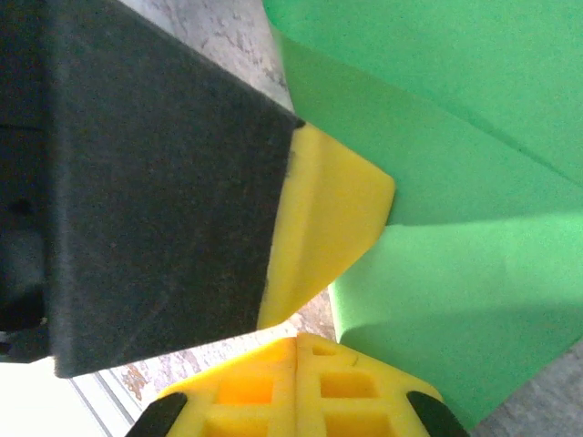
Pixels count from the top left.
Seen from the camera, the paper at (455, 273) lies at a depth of 0.079 m.
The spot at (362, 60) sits 0.082 m from the camera.
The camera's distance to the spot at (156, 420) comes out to 0.057 m.
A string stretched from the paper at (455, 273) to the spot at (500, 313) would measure 0.012 m.
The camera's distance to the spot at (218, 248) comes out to 0.053 m.
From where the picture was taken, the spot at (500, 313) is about 0.075 m away.
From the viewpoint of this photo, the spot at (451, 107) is 0.074 m away.
